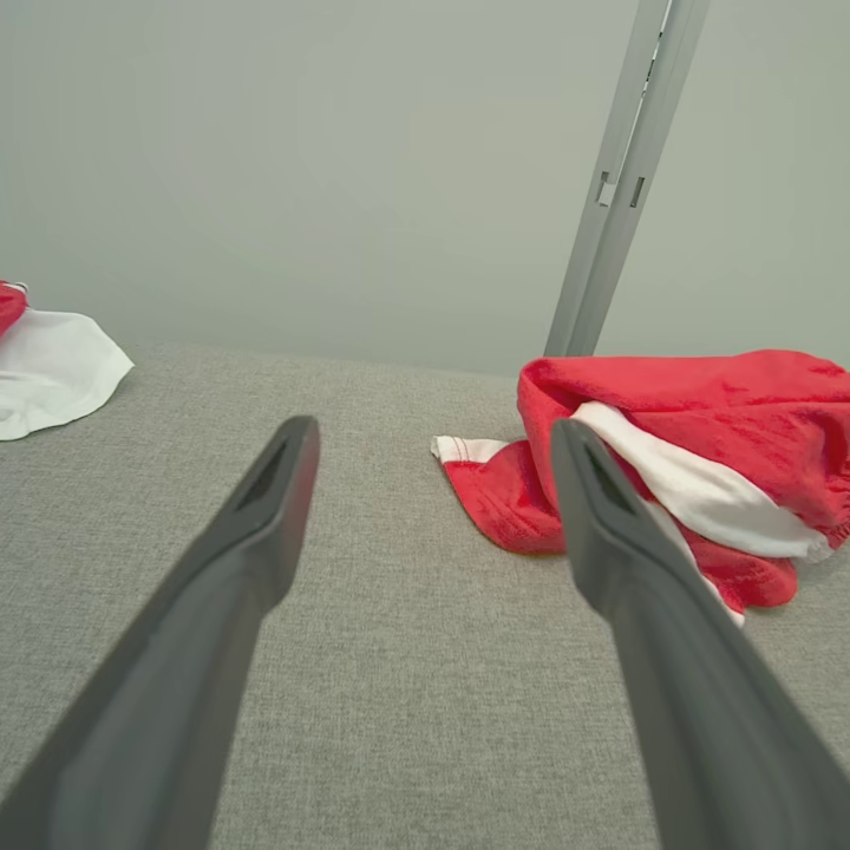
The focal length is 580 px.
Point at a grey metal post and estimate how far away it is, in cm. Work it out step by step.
Location: (632, 155)
Opposite edges: (595, 168), (651, 185)
Span in pixels = √((651 − 595)² + (185 − 168)²) = 59 px
Real span ≈ 7.2 cm
Depth = focal length × real span ÷ span in pixels = 580 × 7.2 ÷ 59 = 70.8 cm
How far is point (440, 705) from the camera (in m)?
0.210
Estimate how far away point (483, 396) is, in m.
0.432
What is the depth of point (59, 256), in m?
0.681
